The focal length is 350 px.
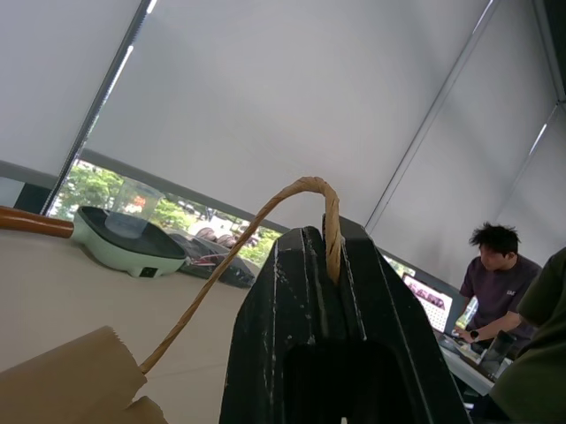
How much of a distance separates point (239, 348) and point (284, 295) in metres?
0.012

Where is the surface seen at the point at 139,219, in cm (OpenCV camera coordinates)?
(-26.4, 1.4, 63.6)

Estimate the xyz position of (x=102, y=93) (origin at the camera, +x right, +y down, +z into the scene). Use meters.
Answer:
(-0.388, -0.252, 0.740)

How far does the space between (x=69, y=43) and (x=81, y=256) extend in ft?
1.348

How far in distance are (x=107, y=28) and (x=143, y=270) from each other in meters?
0.489

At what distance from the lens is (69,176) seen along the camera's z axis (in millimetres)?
776

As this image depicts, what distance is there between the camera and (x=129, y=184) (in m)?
0.612

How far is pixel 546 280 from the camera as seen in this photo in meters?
1.060

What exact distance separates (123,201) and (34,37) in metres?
0.329

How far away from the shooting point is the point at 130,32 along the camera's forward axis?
73.2 centimetres

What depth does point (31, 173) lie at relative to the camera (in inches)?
26.74

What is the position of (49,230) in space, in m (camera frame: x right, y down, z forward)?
(-0.356, 0.028, 0.526)

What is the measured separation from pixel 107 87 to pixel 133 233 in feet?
1.116

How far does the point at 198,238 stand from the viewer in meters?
0.760

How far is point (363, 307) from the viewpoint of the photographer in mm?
61

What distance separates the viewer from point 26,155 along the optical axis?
2.202ft

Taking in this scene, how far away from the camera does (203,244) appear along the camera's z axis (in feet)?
2.441

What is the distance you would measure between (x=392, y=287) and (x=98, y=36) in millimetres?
813
